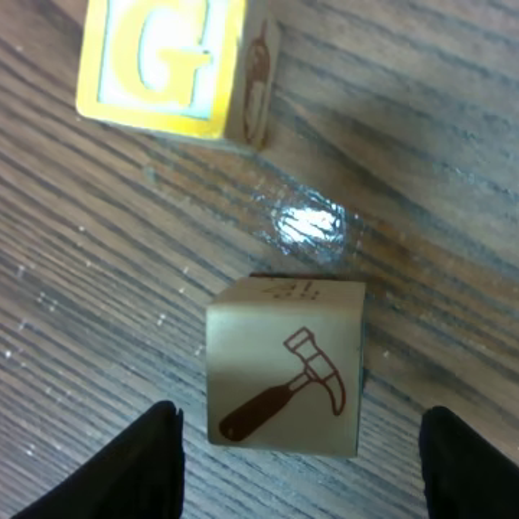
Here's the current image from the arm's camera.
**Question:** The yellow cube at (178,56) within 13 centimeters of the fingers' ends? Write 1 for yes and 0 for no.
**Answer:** 1

